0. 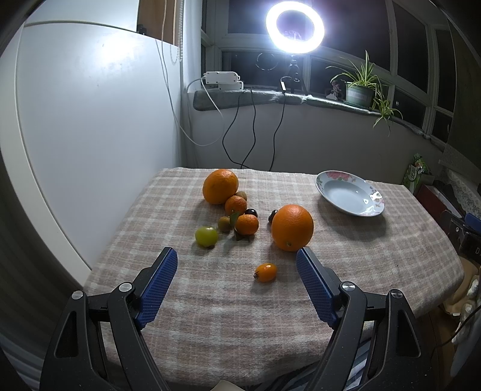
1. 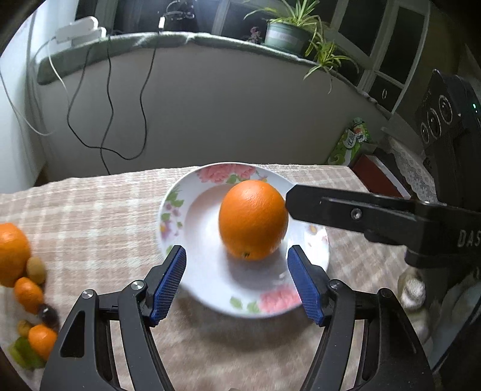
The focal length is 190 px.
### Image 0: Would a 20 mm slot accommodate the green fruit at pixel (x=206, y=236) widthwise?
No.

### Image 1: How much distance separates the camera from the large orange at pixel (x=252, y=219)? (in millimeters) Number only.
141

